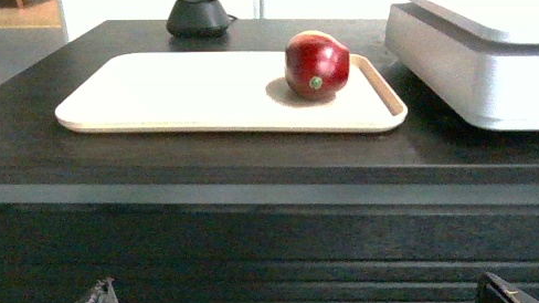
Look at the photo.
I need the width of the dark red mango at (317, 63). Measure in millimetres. 60 millimetres
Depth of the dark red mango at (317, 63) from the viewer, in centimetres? 40.1 centimetres
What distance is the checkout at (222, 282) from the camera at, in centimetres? 36.4 centimetres
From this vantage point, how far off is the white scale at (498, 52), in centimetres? 31.0 centimetres
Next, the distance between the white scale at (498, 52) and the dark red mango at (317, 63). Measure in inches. 5.8 inches
